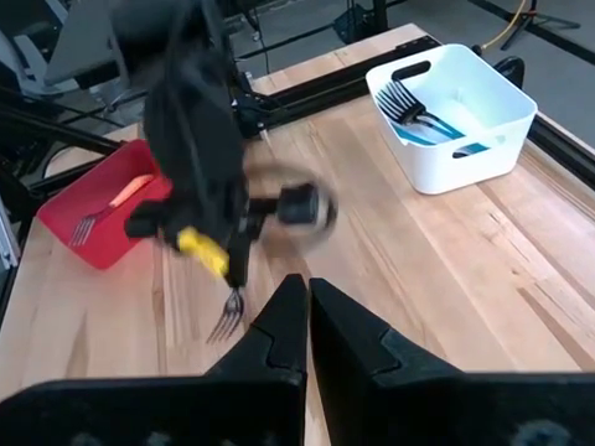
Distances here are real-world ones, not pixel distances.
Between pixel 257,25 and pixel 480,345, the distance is one hundred twenty-nine inches.
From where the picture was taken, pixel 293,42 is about one hundred thirteen inches away.
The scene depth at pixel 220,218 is twelve inches.
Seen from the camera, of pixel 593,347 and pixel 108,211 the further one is pixel 108,211.
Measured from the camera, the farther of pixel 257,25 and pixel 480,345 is pixel 257,25.
